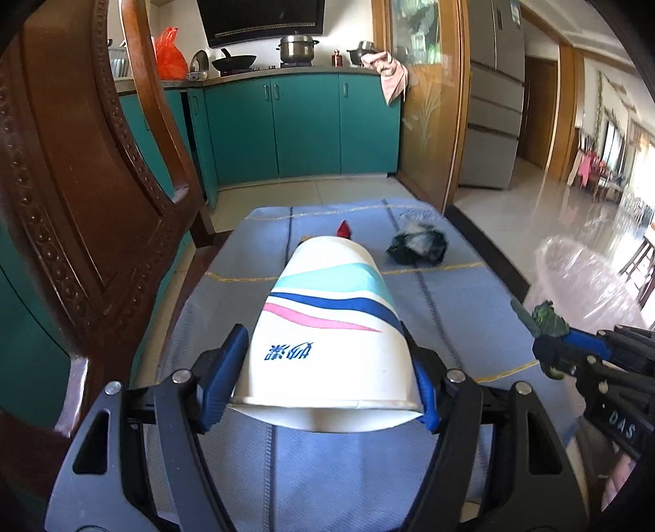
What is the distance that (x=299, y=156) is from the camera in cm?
153.9

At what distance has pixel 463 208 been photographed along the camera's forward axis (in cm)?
138.0

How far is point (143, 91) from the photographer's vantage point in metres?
0.212

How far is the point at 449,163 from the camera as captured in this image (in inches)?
41.49

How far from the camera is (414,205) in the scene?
0.413m

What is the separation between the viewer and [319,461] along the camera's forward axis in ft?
0.467

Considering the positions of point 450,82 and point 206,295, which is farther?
point 450,82

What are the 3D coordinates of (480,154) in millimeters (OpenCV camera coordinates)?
(1204, -806, 1443)

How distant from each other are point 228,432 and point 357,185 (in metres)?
1.607

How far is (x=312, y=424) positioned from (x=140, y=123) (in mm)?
955

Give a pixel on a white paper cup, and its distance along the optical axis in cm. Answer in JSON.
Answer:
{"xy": [327, 319], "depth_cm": 9.3}

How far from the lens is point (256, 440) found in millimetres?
156

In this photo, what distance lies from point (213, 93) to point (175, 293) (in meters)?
1.194

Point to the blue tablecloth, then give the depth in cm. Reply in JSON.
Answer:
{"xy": [462, 295], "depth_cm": 25.5}

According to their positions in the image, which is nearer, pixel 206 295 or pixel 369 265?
pixel 369 265

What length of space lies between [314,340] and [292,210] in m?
0.369

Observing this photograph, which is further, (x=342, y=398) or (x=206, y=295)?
(x=206, y=295)

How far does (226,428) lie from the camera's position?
6.40 inches

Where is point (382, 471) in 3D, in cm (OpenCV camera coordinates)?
(4.7, 15.0, 13.1)
